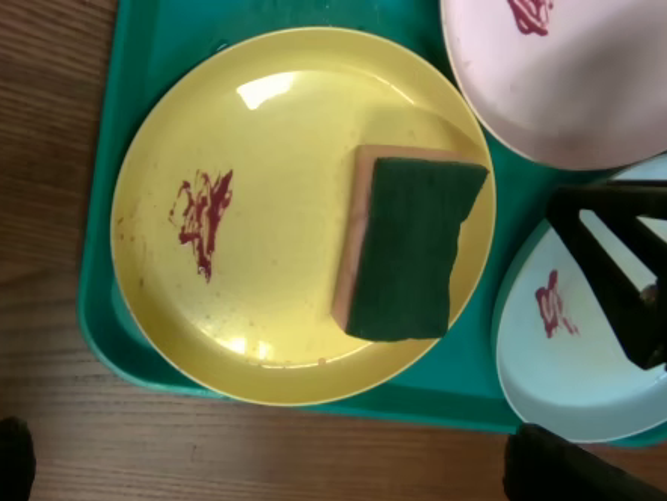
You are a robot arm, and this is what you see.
the tray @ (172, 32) lateral displacement from the gripper axis	Left by 1.6 inches
the sponge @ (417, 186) lateral displacement from the gripper axis	Right by 2.6 inches
the plate @ (249, 136) lateral displacement from the gripper axis	Left by 0.4 inches
sensor-to-plate @ (249, 136) distance	9.1 inches
fingertips to the tray along approach axis	6.5 inches
the sponge range from camera	8.6 inches
the sponge vertical displacement from end effector boresight, wrist camera	Up by 0.4 inches
